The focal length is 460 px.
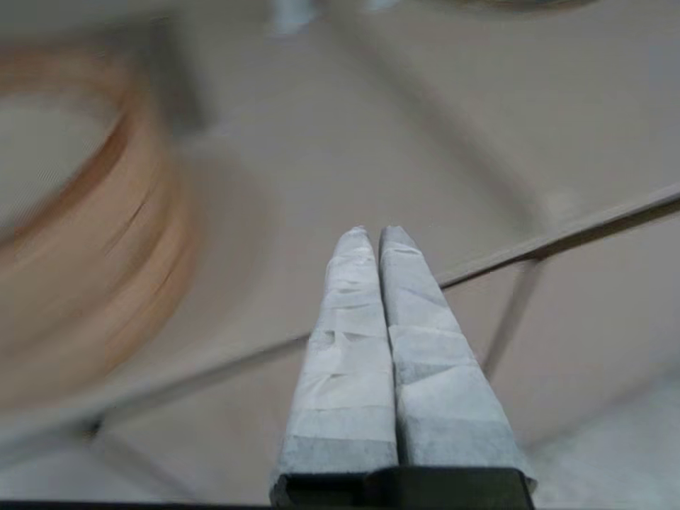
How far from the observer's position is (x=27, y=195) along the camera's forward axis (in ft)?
1.080

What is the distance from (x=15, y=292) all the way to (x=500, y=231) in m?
0.368

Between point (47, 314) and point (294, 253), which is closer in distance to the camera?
point (47, 314)

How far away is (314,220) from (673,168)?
372 mm

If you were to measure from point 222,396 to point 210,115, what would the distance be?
0.332 metres

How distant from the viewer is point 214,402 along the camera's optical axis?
38.9cm

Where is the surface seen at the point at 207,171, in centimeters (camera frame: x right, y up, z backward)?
(-14.0, 8.9, -48.5)

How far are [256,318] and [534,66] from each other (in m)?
0.482

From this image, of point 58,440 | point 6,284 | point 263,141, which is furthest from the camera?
point 263,141

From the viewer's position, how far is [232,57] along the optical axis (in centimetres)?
62.8

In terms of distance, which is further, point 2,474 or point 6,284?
point 2,474

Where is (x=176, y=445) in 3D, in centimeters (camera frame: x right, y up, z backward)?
(-15.1, -17.5, -41.7)

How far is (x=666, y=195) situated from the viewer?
17.76 inches

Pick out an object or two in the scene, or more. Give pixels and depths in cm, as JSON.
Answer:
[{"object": "cloth-lined steamer", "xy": [19, 248], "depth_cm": 24.5}]

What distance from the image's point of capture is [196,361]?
1.145ft

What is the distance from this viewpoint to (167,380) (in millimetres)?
341

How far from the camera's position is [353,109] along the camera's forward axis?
0.534 metres

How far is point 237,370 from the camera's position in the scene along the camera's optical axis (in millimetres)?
355
